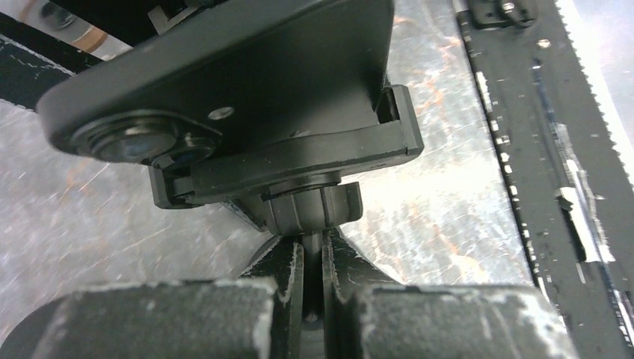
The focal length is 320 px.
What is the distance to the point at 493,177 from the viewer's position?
1.009 ft

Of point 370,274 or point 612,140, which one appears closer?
point 370,274

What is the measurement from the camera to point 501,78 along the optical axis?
33.6cm

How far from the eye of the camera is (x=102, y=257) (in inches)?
11.04

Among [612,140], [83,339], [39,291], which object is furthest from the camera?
[612,140]

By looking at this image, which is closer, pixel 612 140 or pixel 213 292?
pixel 213 292

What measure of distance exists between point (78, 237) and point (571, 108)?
0.49 metres

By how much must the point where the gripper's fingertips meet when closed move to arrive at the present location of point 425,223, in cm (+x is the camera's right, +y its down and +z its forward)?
(9.6, 2.0, 14.5)

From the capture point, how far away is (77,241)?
284 mm

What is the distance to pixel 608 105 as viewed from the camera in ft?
1.07

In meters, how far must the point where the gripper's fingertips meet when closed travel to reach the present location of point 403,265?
0.16

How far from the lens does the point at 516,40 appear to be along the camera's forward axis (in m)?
0.35

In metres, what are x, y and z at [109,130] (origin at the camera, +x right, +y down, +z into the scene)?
(-0.041, -0.010, 0.061)

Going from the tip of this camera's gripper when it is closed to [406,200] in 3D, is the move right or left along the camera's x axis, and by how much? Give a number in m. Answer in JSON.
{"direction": "right", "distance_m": 0.080}

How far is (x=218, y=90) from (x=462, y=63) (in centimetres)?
33.9

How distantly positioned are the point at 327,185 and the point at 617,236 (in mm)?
332

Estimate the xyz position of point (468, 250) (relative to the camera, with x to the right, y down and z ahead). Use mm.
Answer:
(131, 62, 289)

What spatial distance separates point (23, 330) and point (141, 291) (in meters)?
0.32

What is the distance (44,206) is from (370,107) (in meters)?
0.33

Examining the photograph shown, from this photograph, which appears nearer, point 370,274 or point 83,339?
point 83,339

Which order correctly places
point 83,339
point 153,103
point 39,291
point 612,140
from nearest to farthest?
point 83,339, point 153,103, point 39,291, point 612,140

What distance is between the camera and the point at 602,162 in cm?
31.0

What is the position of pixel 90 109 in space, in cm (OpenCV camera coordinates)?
(-4.2, -1.3, 5.8)

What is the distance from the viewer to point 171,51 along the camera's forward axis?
0.188ft

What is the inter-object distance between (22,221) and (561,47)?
558mm

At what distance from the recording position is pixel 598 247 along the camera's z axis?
0.948 ft

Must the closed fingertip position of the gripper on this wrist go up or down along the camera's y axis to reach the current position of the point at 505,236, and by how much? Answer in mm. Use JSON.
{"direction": "down", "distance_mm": 33}
